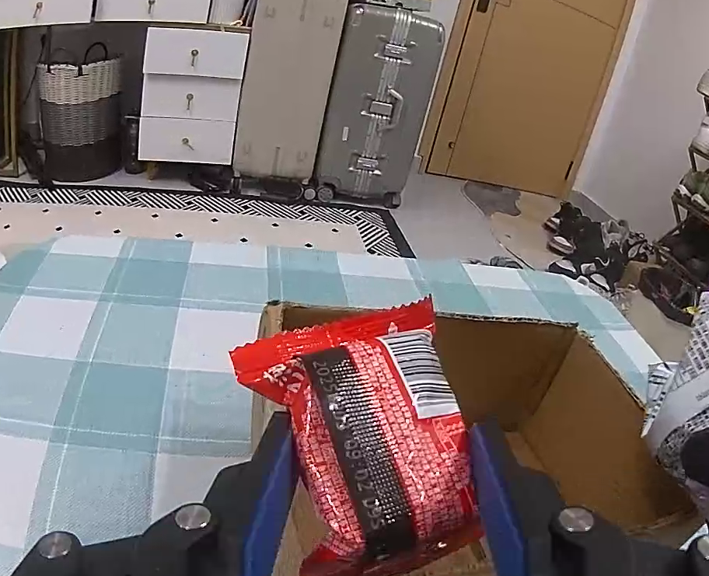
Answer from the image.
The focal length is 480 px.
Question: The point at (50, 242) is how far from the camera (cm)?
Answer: About 54.8 centimetres

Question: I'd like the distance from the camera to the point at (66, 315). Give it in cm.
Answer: About 44.7 centimetres

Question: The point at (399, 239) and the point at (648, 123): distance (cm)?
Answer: About 216.7 centimetres

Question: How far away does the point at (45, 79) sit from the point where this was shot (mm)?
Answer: About 1733 millimetres

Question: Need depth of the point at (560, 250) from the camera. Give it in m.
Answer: About 2.479 metres

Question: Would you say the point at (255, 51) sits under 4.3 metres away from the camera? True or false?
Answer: True

